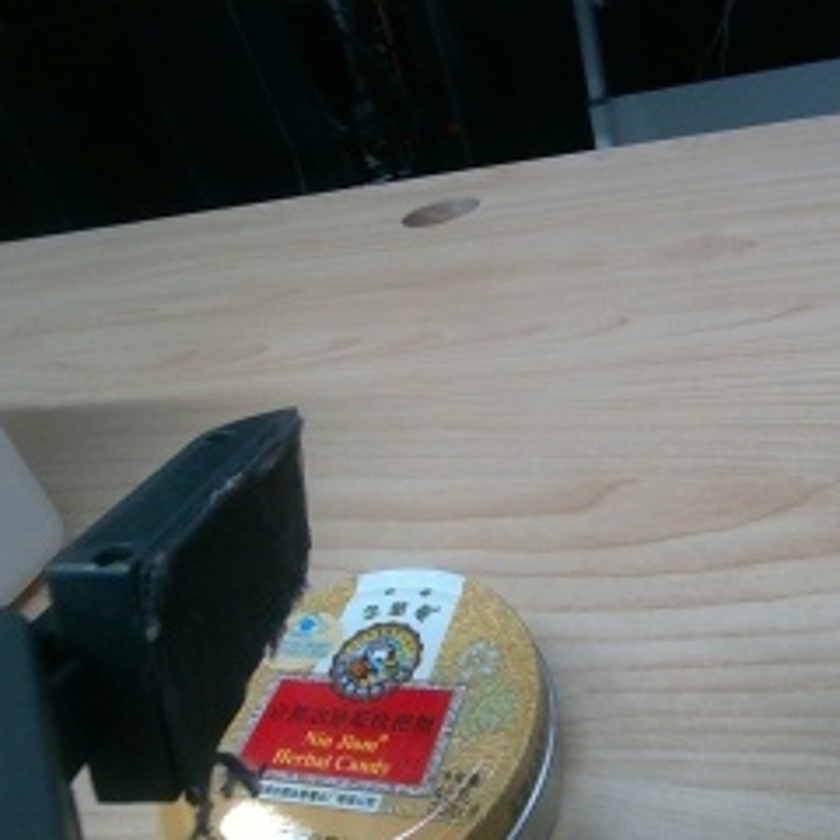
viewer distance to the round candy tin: 130 mm
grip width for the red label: 14 mm
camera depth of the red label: 134 mm
